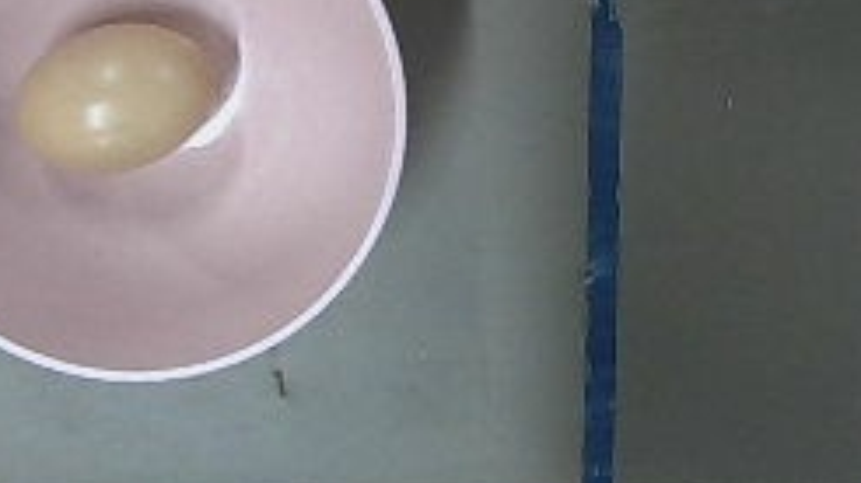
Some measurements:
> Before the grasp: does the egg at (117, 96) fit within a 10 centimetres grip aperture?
Yes
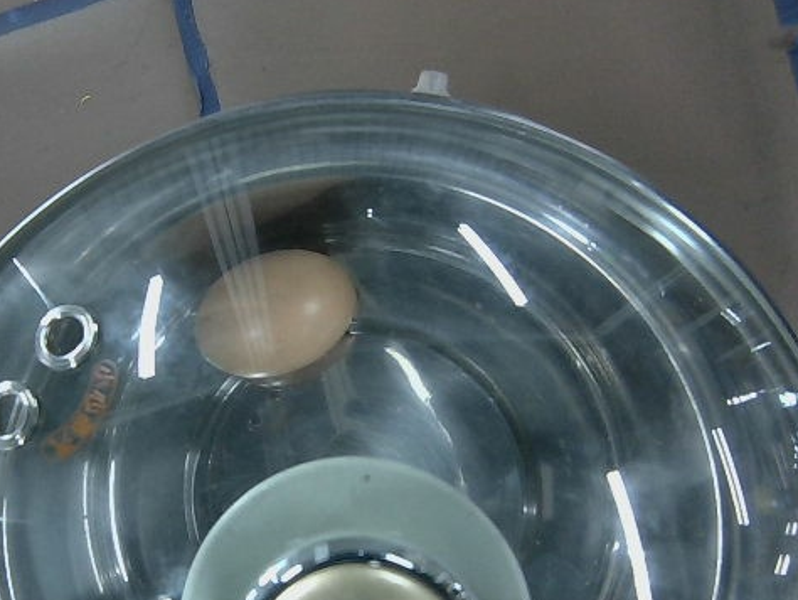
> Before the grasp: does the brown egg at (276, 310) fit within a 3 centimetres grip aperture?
No
